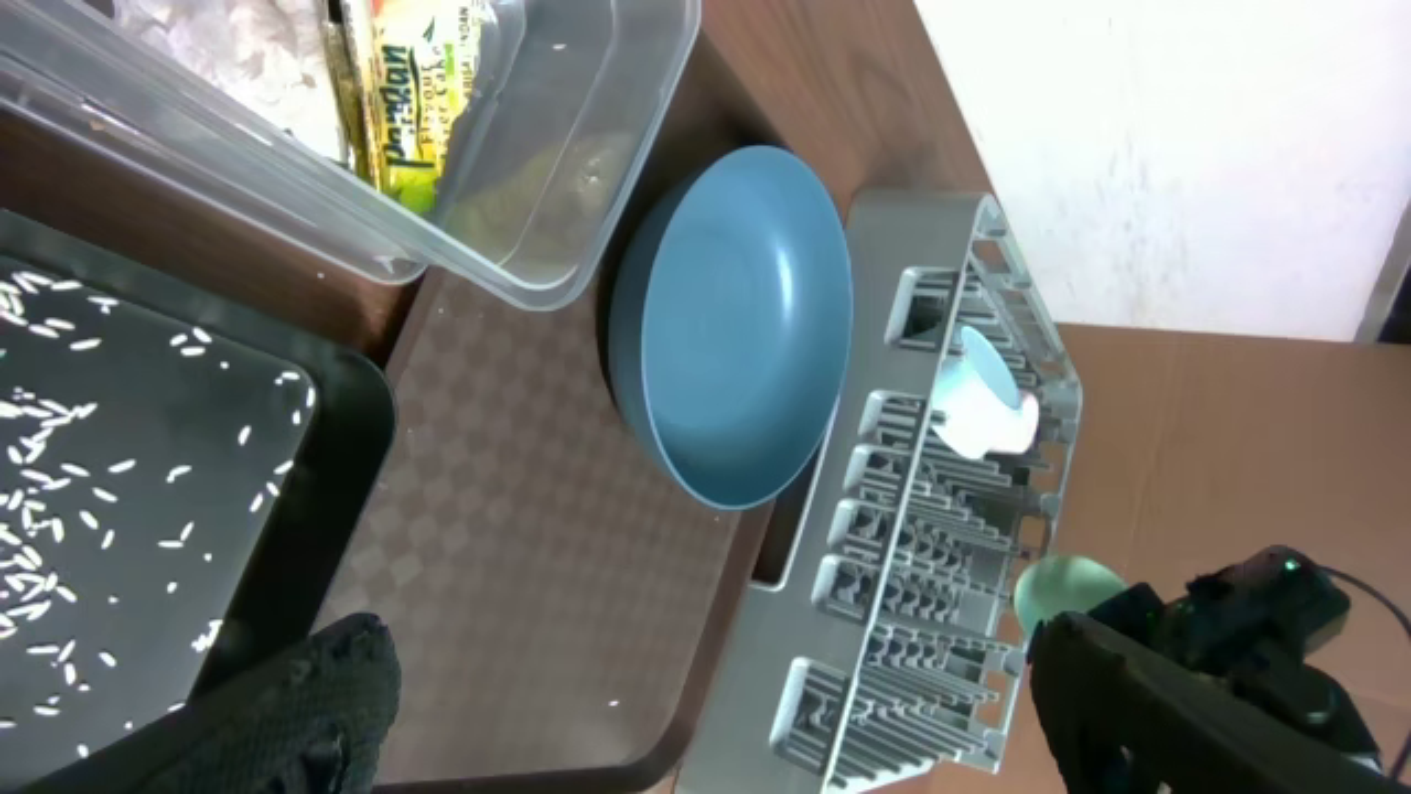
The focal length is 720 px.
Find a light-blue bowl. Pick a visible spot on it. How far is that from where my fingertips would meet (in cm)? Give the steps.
Where the fingertips would meet: at (703, 652), depth ≈ 9.5 cm
Light-blue bowl: at (733, 294), depth ≈ 44.7 cm
Forward = object depth - fingertip depth = 44.7 - 9.5 = 35.2 cm
Right of the fingertips ≈ 1.5 cm
Down from the fingertips ≈ -9.9 cm
Total distance = √(forward² + right² + down²) = √(35.2² + 1.5² + (-9.9)²) = 36.6 cm
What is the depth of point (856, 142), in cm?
55.5
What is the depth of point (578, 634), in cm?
39.2
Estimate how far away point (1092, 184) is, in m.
0.752
